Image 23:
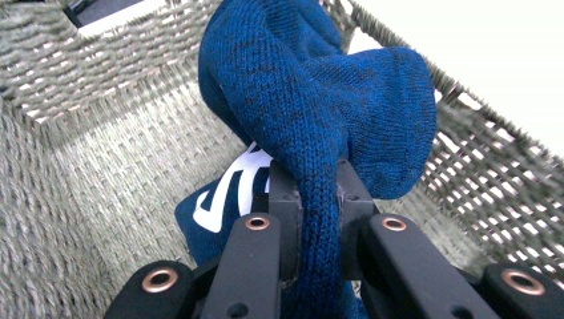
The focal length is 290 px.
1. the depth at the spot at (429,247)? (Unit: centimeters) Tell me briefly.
Roughly 6.3 cm from the viewpoint.
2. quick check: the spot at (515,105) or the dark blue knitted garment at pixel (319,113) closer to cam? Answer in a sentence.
The dark blue knitted garment at pixel (319,113) is the nearer one.
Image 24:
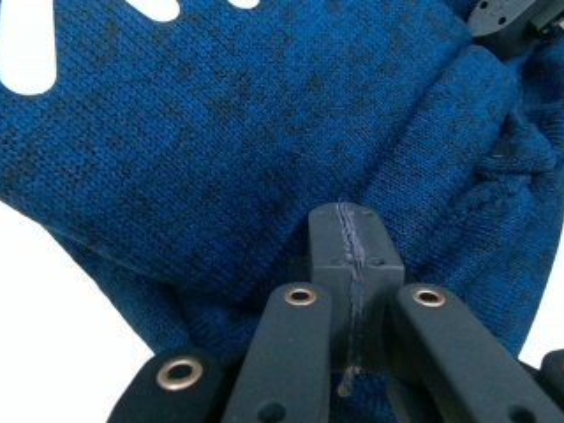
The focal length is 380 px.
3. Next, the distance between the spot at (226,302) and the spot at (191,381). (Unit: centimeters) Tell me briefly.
Somewhere around 6.2 cm.
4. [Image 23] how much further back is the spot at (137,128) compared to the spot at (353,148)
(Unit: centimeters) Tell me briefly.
By about 16.9 cm.
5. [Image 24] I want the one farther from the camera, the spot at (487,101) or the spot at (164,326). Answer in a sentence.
The spot at (487,101) is more distant.
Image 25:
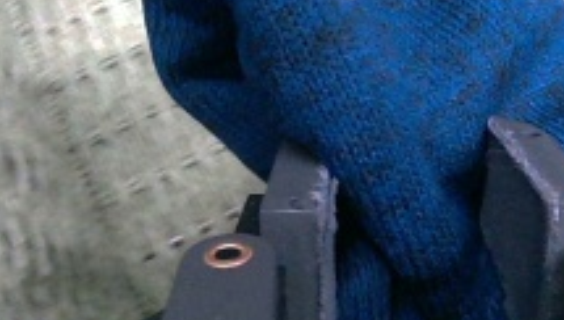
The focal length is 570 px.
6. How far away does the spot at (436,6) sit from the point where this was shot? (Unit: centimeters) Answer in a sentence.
Its depth is about 12.1 cm.
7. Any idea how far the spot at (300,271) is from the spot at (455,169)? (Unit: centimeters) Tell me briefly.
4.0 cm or so.
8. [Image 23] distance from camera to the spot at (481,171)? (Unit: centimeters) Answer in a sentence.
I'd estimate 19.0 cm.
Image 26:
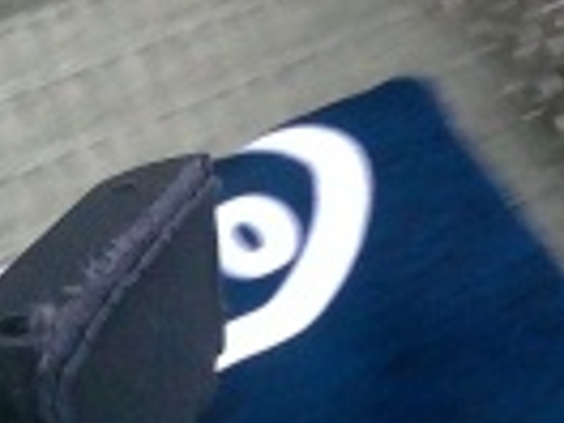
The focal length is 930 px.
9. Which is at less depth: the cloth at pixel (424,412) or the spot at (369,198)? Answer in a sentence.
The nearer one is the cloth at pixel (424,412).
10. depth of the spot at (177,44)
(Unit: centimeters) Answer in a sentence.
It's roughly 31.0 cm from the lens.
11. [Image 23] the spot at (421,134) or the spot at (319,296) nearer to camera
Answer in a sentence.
The spot at (319,296) sits closer.
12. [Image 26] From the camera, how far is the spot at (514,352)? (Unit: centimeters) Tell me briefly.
19.1 cm or so.
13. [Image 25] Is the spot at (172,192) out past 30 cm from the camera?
No.
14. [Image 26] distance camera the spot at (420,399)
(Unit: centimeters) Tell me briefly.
Estimated at 18.5 cm.
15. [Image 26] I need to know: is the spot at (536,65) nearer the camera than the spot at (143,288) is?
No.
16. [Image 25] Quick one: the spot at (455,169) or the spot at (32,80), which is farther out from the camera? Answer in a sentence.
The spot at (32,80) is more distant.
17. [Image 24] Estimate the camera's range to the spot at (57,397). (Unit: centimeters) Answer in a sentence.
It's roughly 11.5 cm from the lens.
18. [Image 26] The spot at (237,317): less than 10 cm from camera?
No.
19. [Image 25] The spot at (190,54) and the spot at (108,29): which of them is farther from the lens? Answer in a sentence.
The spot at (108,29) is the more distant one.
